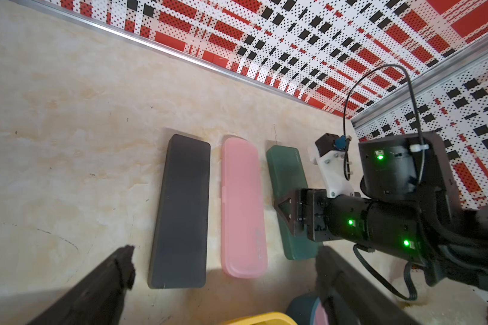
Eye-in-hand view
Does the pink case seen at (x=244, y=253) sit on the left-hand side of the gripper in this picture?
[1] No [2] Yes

1

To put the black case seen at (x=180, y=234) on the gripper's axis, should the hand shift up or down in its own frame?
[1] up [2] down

2

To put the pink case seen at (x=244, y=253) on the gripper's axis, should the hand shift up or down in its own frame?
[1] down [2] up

1

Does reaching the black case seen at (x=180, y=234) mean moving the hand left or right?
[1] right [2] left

2

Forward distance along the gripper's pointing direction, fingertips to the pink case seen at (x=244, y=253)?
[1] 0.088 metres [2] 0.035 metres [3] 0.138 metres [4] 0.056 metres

3

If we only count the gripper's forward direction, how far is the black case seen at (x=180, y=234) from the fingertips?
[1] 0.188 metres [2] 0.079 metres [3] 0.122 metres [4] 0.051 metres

3

